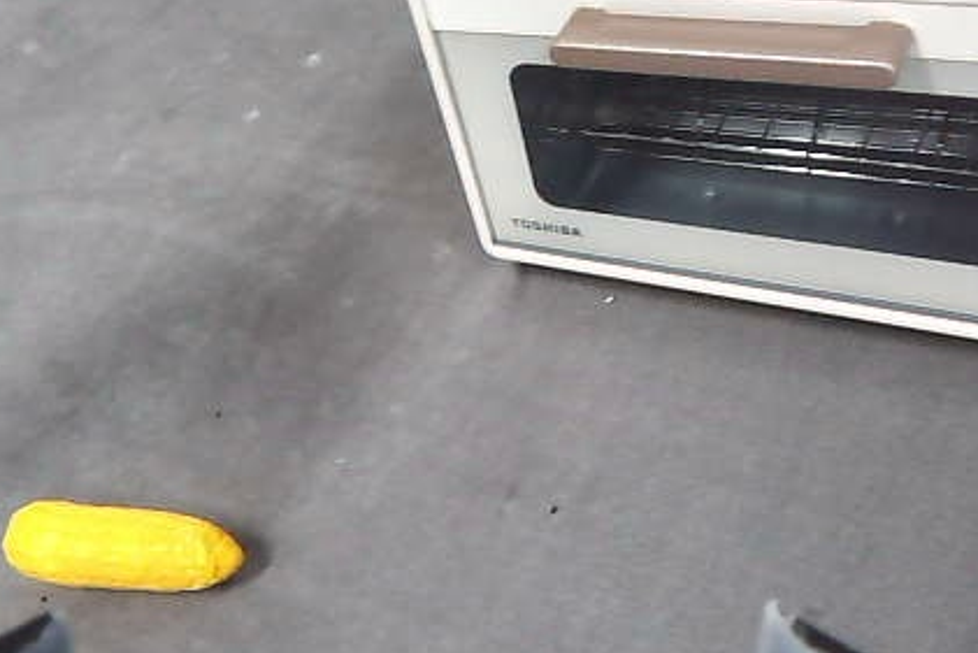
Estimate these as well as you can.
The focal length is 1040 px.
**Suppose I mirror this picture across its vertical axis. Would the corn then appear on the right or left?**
Right

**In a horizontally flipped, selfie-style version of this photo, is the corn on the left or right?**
Right

